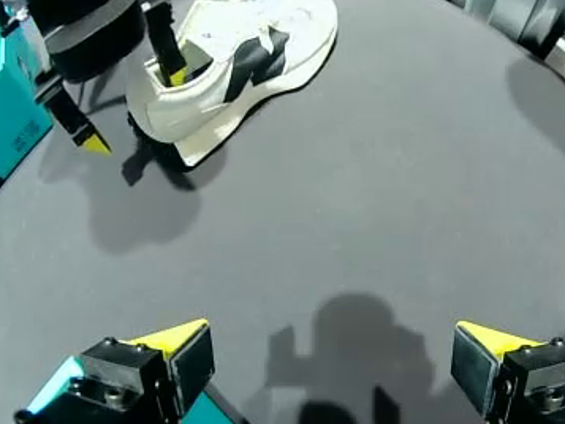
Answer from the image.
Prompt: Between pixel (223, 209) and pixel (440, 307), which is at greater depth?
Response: That's pixel (223, 209).

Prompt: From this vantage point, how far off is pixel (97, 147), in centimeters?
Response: That's 28.4 centimetres.

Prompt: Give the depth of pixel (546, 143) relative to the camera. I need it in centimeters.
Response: Close to 30.6 centimetres.

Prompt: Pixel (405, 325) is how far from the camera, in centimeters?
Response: 26.0 centimetres or so.

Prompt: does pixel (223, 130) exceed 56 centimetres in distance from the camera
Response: nope

